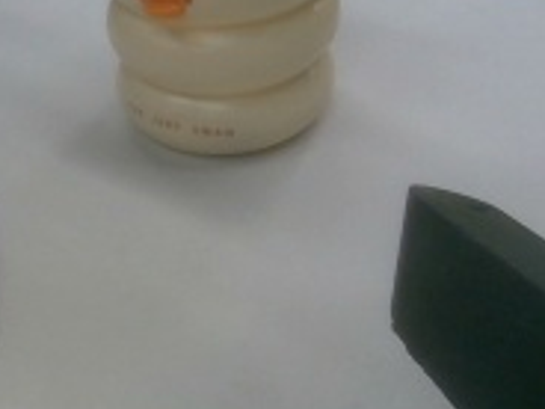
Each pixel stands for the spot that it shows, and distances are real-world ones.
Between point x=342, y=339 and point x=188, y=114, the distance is 11.1 centimeters.
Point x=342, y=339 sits 22.8 centimeters from the camera.
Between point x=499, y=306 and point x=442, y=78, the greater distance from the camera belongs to point x=442, y=78.
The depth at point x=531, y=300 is 7.8 centimeters.
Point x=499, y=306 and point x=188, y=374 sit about 14.8 centimeters from each other.
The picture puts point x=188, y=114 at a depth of 27.1 centimeters.
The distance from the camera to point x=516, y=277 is 8.1 centimeters.
